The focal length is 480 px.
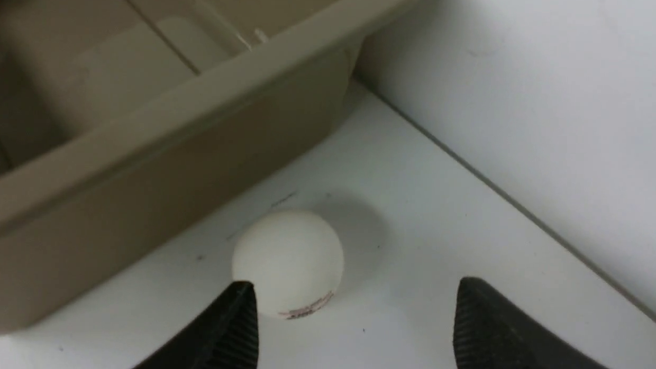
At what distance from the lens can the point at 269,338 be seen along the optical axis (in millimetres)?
181

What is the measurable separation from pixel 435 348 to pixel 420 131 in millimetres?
102

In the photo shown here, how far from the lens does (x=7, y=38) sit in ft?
0.919

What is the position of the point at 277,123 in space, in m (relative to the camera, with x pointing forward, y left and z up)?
(0.176, 0.018, 0.022)

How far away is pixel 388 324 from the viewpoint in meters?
0.181

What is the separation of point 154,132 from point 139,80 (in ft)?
0.507

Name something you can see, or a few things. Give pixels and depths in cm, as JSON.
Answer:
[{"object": "bin", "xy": [166, 125], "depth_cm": 11.9}, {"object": "ball", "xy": [288, 261], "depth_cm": 16.2}, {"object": "table", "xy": [415, 214], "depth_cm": 20.6}]

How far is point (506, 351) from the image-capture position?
0.282 feet

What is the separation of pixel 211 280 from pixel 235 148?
0.059 metres

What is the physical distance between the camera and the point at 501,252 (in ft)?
0.635

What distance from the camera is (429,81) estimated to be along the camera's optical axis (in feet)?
0.749

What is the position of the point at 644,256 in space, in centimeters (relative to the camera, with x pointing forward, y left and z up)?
(18.5, -12.3, -2.8)

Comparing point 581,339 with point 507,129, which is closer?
point 581,339

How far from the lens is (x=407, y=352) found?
0.573ft

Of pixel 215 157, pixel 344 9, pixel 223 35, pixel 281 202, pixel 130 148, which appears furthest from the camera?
pixel 223 35

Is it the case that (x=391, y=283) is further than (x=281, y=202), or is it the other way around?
(x=281, y=202)

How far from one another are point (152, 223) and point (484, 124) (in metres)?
0.147

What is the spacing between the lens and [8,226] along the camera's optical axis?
0.106 m
